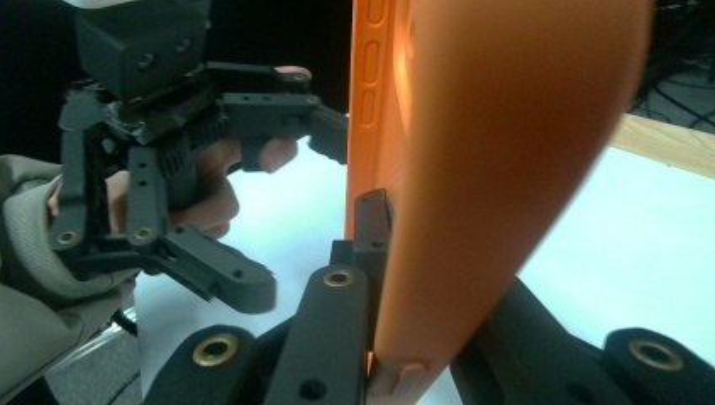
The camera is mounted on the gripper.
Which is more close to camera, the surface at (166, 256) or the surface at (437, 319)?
the surface at (437, 319)
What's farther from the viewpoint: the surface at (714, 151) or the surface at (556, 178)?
the surface at (714, 151)
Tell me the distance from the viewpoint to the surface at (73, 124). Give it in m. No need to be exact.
about 0.15 metres
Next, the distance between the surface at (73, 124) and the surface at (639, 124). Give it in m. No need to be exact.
about 0.53 metres
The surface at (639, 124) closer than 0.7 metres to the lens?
yes
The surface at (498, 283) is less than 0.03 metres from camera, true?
no
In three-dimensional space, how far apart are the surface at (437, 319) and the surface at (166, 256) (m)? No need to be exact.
about 0.11 metres
